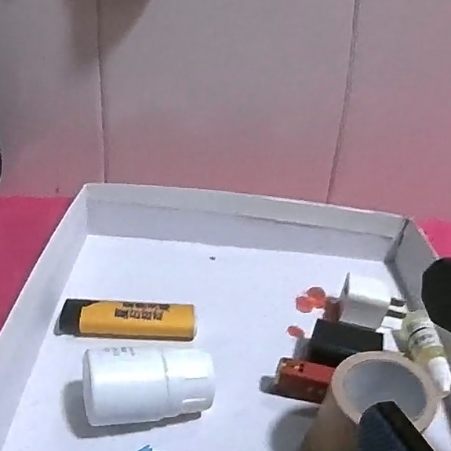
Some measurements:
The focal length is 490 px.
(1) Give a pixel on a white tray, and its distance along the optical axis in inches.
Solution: (22, 327), 9.5 inches
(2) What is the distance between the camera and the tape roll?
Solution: It's roughly 7.4 inches from the lens.
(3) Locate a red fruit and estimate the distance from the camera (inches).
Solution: I don't see the red fruit anywhere in the frame.
